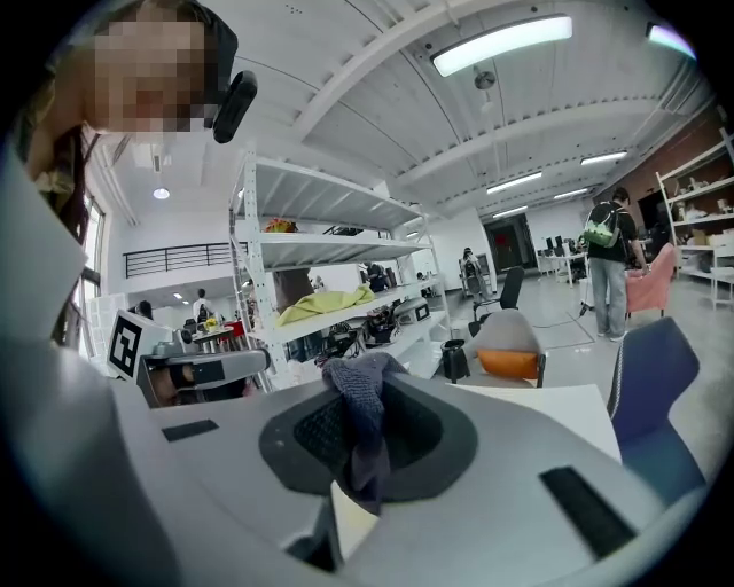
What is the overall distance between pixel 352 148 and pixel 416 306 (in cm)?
213.9

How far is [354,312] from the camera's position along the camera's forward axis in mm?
956

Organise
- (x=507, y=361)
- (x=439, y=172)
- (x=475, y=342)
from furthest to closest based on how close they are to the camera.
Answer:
1. (x=439, y=172)
2. (x=475, y=342)
3. (x=507, y=361)

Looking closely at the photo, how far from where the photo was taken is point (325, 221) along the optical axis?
1659mm

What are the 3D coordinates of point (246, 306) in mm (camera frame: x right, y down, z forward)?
(-845, 117, 1009)

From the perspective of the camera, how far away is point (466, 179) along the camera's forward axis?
10.149 feet

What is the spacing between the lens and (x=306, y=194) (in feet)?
3.568

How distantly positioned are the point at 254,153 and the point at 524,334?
1.711m

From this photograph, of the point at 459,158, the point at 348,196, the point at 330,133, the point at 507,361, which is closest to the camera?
the point at 507,361

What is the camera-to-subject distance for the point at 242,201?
0.897 metres

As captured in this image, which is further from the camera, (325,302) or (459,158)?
(459,158)

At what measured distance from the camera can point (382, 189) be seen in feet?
8.036

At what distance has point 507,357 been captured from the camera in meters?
0.797

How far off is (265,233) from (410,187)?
10.972 feet

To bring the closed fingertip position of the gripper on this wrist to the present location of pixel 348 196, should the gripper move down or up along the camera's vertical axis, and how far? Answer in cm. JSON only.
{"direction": "up", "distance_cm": 78.4}

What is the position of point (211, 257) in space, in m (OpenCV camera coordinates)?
(-6.007, -1.194, 5.064)

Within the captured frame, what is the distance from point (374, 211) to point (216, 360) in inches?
70.52

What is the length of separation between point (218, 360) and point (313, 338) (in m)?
1.588

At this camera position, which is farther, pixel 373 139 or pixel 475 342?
pixel 373 139

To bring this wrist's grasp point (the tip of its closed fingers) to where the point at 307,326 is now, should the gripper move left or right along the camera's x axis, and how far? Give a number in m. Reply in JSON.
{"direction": "left", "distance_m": 0.281}

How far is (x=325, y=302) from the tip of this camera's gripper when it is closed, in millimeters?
974

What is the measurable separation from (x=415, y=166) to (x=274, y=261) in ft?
8.903

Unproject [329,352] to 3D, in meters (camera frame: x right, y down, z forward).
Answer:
(-0.286, 0.426, 1.109)

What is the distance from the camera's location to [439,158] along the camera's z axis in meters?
2.230

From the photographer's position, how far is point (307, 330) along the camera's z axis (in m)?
0.737

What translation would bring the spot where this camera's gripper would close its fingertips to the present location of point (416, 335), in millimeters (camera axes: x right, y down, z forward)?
(389, 343, 1330)

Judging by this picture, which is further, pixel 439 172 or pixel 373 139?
pixel 439 172
